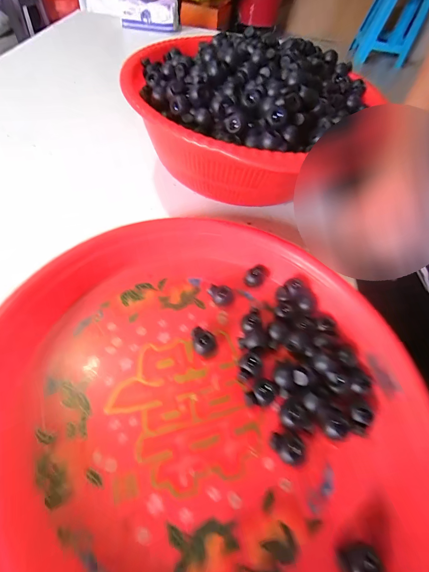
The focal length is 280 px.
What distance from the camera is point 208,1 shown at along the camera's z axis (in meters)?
1.698

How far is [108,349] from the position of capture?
0.596ft

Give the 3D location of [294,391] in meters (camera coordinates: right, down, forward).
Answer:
(0.047, 0.062, 0.178)

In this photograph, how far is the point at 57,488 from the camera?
0.144 meters

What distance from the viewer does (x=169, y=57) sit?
0.261 metres

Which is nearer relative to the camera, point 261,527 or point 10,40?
point 261,527

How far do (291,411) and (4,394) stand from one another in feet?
0.540

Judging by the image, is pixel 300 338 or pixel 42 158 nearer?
pixel 300 338

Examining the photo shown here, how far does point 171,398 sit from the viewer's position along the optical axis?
0.564 ft

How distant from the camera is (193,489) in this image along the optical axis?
0.151 meters

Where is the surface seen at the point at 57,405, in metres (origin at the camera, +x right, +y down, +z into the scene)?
(-0.093, 0.069, 0.161)

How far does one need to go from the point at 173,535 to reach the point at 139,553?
17mm

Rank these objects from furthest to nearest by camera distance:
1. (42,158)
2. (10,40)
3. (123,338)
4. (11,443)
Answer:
(10,40) → (42,158) → (123,338) → (11,443)

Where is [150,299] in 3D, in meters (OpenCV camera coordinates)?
(-0.049, 0.009, 0.206)

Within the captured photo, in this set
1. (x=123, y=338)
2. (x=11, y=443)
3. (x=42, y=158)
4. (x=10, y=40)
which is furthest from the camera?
(x=10, y=40)

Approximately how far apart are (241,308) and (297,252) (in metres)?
0.062

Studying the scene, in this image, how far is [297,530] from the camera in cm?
15.2

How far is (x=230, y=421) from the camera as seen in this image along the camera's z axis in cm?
17.0

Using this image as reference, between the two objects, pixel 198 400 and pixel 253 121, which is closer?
pixel 198 400

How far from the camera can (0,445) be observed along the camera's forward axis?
0.143 m

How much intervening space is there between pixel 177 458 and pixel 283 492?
2.27 inches
